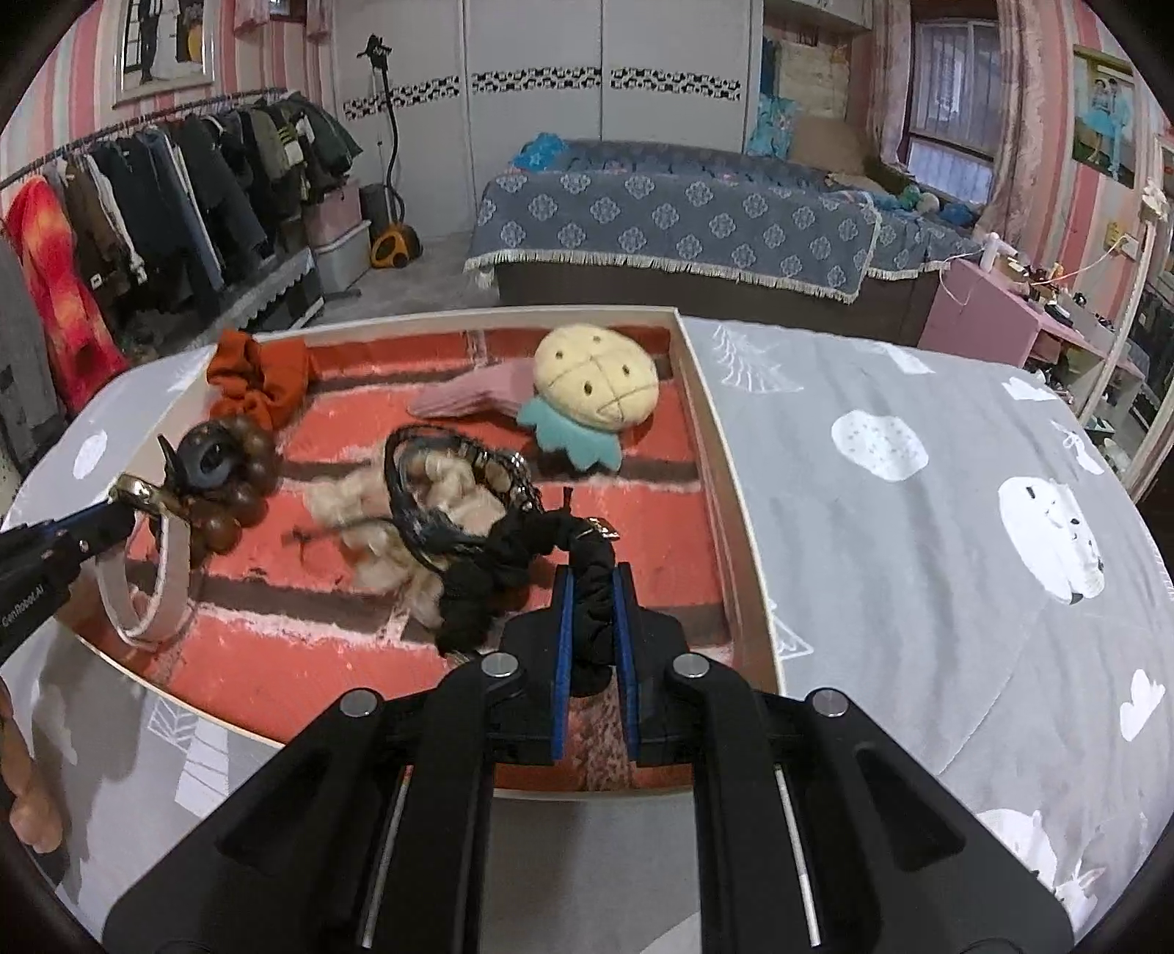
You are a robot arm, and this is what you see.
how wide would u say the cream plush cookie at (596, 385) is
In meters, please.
around 0.05 meters

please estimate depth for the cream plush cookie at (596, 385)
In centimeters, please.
around 20 centimeters

